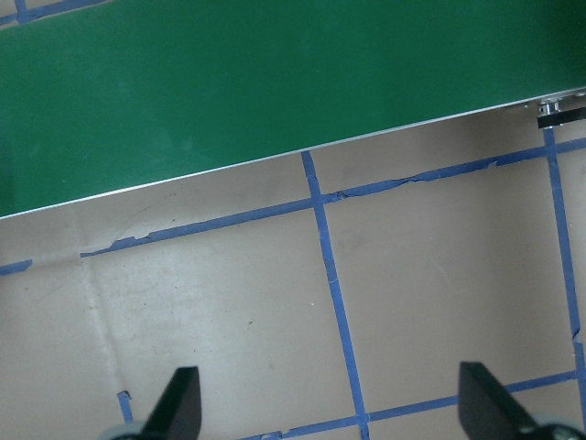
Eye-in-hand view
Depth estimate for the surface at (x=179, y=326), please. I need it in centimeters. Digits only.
45.3
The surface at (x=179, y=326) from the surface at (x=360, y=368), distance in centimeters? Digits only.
20.0
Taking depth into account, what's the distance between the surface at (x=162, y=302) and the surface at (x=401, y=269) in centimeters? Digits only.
25.5
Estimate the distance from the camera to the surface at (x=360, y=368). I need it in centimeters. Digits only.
45.8
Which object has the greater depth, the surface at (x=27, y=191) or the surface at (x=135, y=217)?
surface at (x=135, y=217)
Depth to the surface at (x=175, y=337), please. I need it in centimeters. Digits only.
45.4
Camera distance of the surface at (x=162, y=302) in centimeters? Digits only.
44.9
